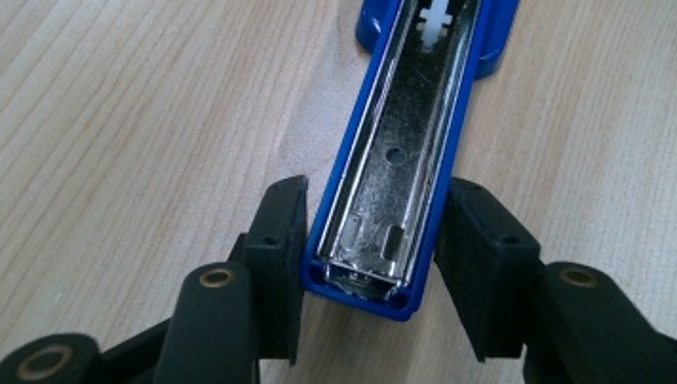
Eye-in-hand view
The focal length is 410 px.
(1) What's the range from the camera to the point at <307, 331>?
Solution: The point at <307, 331> has a depth from the camera of 117 mm.
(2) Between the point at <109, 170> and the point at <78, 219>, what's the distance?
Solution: In the real scene, the point at <109, 170> and the point at <78, 219> are separated by 18 mm, point to point.
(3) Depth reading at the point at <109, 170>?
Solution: The point at <109, 170> is at a depth of 131 mm.
